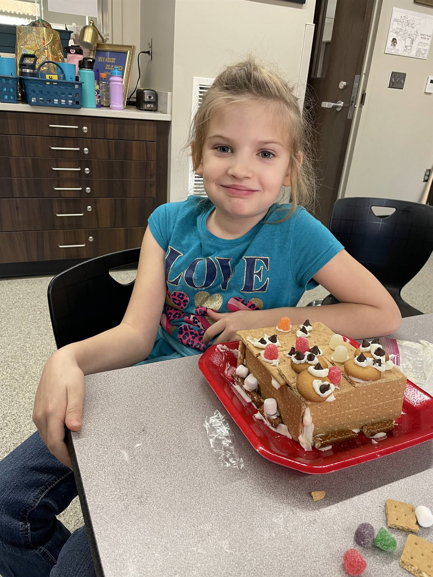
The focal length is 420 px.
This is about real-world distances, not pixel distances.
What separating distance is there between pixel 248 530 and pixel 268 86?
2.43 feet

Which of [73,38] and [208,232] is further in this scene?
[73,38]

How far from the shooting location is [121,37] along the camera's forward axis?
2.88 m

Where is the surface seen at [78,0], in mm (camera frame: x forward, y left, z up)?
(2574, 847, 1777)

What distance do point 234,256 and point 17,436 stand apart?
3.34 feet

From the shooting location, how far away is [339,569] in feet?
1.27

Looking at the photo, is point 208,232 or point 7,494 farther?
point 208,232

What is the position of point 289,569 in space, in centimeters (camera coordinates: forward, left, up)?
(38, -7, -26)

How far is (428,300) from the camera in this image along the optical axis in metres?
2.68

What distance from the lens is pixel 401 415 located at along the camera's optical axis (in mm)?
575

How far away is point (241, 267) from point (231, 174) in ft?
0.69

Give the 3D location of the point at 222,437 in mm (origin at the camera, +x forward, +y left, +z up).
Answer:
(529, -7, -189)

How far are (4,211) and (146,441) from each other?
7.11 ft

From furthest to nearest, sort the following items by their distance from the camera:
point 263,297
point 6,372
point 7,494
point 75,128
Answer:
point 75,128, point 6,372, point 263,297, point 7,494

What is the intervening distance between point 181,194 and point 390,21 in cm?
200

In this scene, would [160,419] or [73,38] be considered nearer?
[160,419]

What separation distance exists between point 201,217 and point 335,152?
102 inches

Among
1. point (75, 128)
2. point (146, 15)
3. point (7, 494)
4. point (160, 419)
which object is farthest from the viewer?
point (146, 15)

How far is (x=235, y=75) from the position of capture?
831 millimetres

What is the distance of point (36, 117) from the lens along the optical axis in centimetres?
217

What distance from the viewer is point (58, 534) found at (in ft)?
2.55

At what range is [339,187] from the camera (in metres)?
3.46

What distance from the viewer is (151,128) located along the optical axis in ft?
7.87
